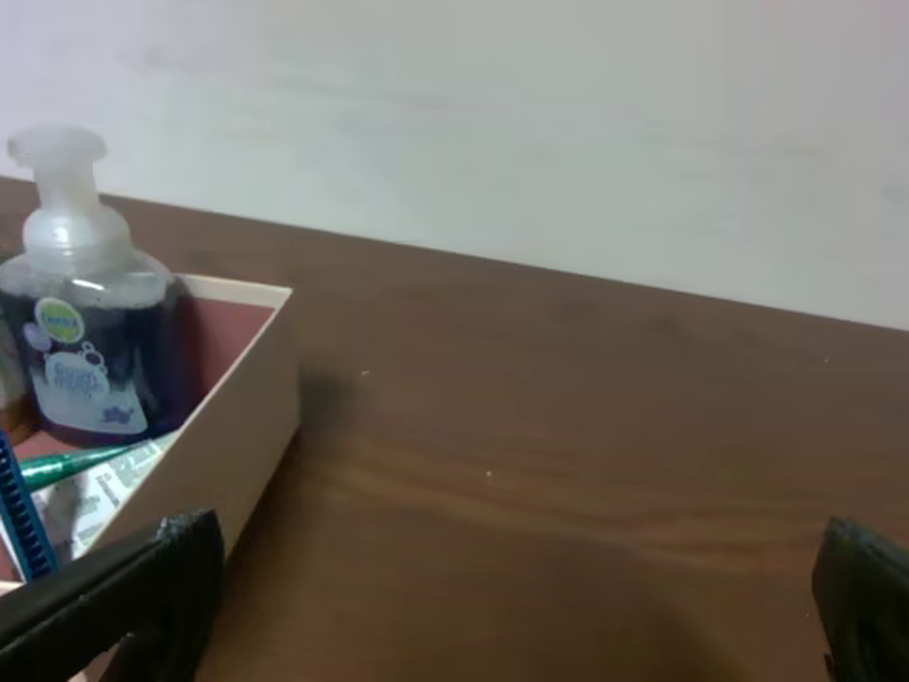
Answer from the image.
**How far are the gripper fingertips from the bottle located at column 89, row 294 (cm)?**
about 26.6 centimeters

